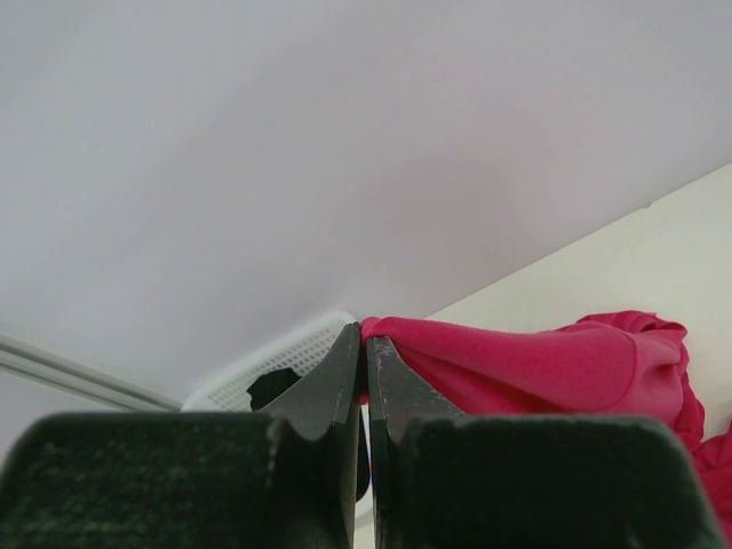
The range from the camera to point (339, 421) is 0.073m.
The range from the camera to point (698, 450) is 0.391m.
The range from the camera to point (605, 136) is 0.471m.
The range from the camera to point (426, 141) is 0.446m.
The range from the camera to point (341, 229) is 0.514m.
